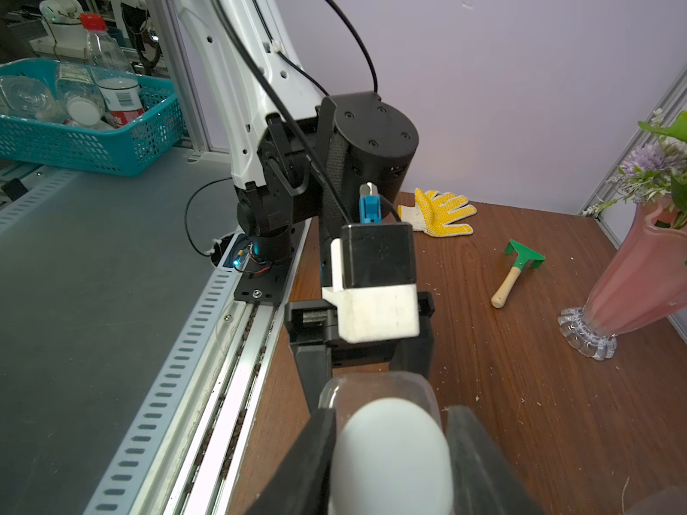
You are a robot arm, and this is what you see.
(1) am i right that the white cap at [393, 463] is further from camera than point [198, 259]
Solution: No
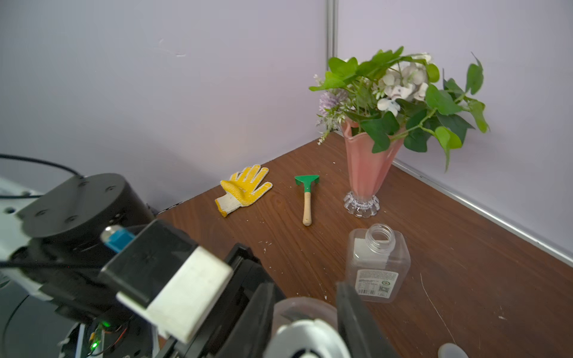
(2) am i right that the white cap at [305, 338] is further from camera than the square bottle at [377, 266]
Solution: No
